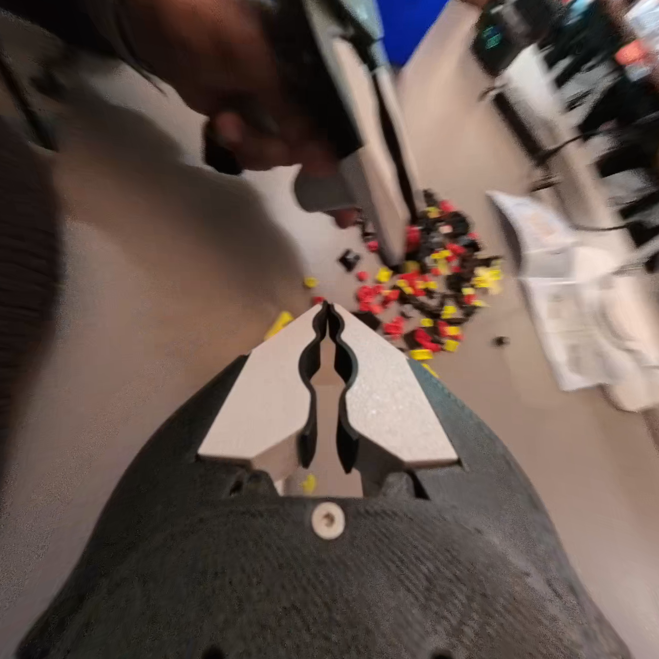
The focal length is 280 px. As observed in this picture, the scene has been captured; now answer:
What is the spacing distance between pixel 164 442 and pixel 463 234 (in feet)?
1.08

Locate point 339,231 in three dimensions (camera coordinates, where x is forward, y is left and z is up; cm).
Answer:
(24.8, -0.9, 8.8)

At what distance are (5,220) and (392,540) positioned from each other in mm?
193

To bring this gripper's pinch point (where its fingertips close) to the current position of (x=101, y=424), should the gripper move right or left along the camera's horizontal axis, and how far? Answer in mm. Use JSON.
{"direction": "left", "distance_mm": 119}

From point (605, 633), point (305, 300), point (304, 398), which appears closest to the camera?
point (605, 633)

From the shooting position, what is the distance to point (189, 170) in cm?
21.1

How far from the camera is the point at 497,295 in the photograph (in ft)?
1.00

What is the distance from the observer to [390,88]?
156mm

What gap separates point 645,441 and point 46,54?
671mm

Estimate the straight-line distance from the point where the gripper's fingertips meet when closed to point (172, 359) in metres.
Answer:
0.10

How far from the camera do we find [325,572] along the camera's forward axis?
4.4cm

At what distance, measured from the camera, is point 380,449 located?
0.07 m

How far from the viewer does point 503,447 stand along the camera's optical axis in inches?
2.63

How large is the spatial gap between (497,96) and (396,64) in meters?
0.20

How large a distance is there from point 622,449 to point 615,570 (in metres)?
0.12

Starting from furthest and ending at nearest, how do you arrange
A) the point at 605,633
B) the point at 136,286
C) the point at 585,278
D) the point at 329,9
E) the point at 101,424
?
the point at 585,278 → the point at 136,286 → the point at 101,424 → the point at 329,9 → the point at 605,633

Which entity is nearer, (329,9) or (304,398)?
(304,398)

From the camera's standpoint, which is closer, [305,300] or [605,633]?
[605,633]

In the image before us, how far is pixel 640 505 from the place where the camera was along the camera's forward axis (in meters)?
0.28

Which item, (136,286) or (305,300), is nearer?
(136,286)

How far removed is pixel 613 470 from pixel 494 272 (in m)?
0.24

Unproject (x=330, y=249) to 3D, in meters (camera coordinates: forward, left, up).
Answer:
(0.238, -0.001, 0.069)

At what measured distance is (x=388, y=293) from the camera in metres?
0.24

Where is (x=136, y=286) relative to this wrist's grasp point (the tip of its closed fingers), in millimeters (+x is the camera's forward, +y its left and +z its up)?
(19, 120, 13)

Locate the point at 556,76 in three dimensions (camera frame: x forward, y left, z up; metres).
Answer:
(1.762, -1.449, 1.613)

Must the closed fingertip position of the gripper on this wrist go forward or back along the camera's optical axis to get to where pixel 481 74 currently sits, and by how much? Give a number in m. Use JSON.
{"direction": "forward", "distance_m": 0.323}

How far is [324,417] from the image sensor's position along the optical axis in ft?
0.62
